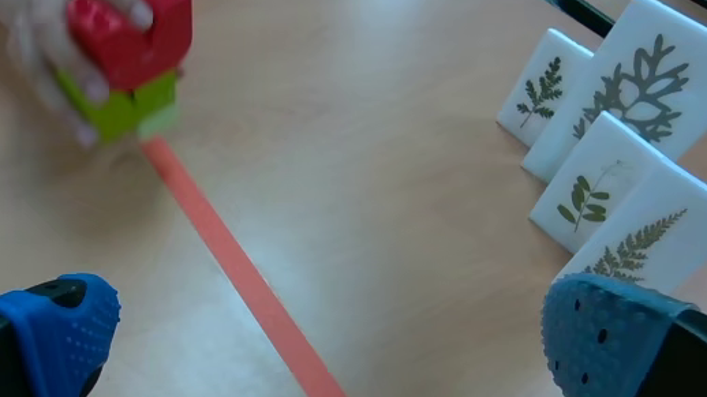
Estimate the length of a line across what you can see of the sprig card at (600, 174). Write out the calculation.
Physical size ≈ 9.4 cm
Edges: (550, 236), (635, 133)
Apparent size = √((635 − 550)² + (236 − 133)²) = 134 px
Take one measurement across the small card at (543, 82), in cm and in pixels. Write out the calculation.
Physical size ≈ 8.8 cm
Edges: (510, 132), (571, 40)
Apparent size = √((571 − 510)² + (132 − 40)²) = 110 px
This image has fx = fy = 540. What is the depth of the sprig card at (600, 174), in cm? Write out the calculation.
Distance = focal length × physical size / apparent size = 540 × 9.4 / 134 = 37.9 cm
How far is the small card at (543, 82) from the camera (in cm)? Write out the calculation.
Distance = focal length × physical size / apparent size = 540 × 8.8 / 110 = 43.2 cm
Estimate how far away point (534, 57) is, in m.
0.453
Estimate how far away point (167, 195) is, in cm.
37.3
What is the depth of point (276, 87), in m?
0.470
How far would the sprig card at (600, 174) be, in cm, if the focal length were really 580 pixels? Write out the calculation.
Distance = focal length × physical size / apparent size = 580 × 9.4 / 134 = 40.7 cm
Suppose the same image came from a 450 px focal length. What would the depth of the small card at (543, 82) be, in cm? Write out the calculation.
Distance = focal length × physical size / apparent size = 450 × 8.8 / 110 = 36.0 cm
